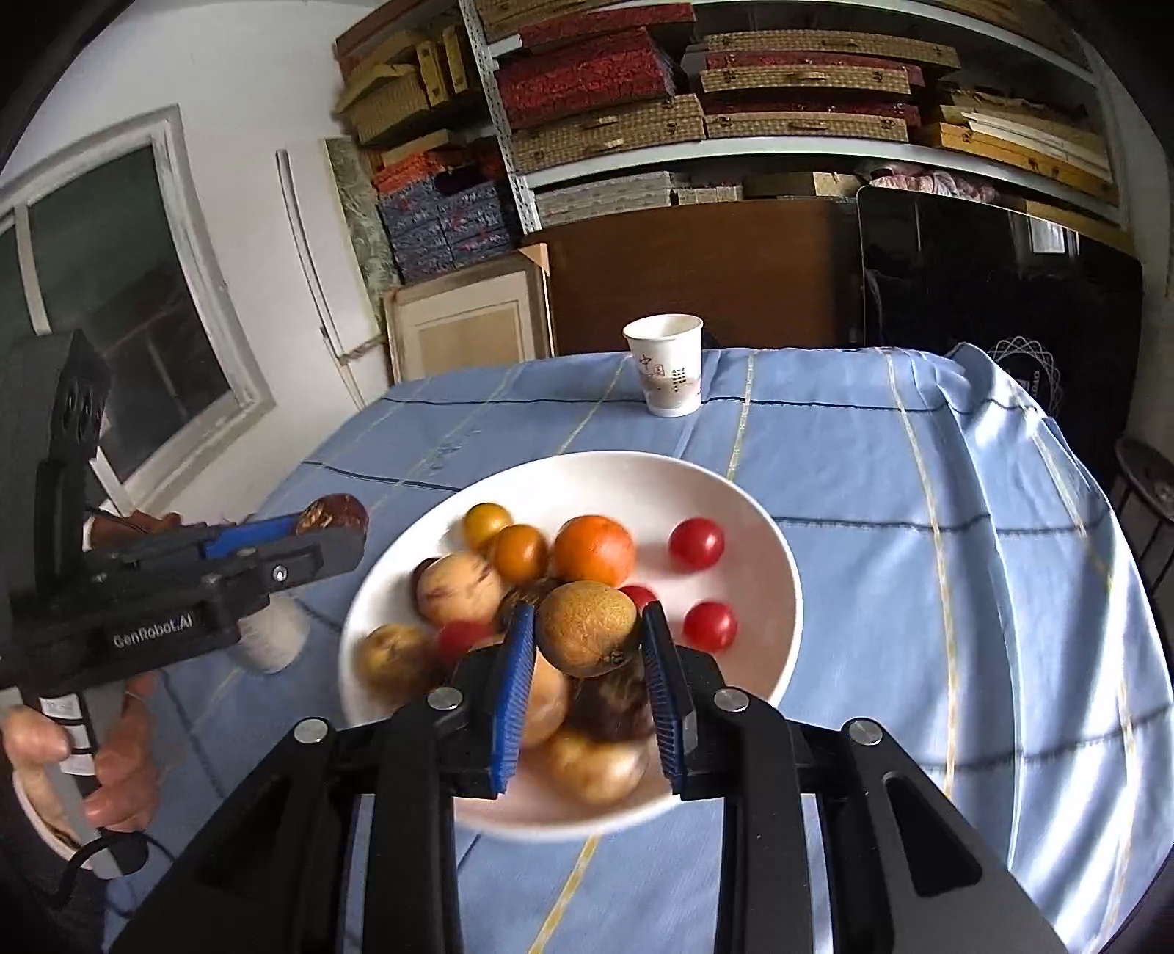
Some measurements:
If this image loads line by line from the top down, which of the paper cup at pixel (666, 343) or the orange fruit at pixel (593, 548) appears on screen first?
the paper cup
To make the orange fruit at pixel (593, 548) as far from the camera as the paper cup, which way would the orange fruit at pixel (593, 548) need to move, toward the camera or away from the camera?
away from the camera
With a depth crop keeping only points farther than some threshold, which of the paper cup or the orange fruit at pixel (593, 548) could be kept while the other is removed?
the paper cup
